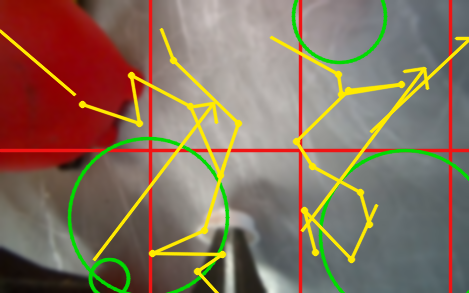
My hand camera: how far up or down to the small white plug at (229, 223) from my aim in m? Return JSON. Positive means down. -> {"down_m": -0.005}
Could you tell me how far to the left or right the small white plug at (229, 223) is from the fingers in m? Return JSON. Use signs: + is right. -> {"right_m": -0.001}
